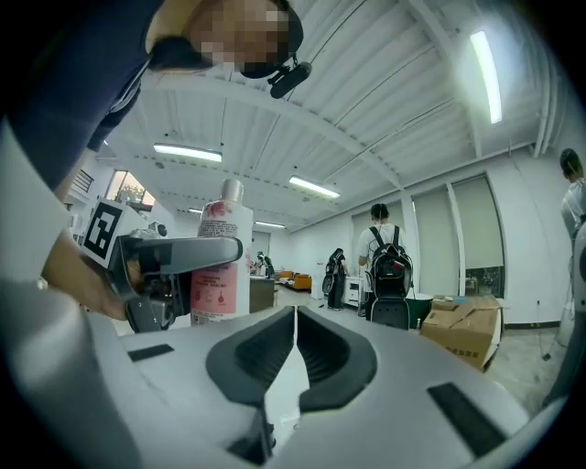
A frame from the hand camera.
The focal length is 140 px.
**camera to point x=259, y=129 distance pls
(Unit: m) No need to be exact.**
1.74 m

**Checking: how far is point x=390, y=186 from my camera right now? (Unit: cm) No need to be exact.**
276 cm

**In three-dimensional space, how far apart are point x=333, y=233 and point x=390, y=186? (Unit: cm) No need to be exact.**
228 cm

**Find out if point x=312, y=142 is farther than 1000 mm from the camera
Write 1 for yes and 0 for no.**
1

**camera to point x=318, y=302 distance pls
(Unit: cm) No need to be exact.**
371 cm

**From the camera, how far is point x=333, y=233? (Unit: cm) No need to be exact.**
455 cm

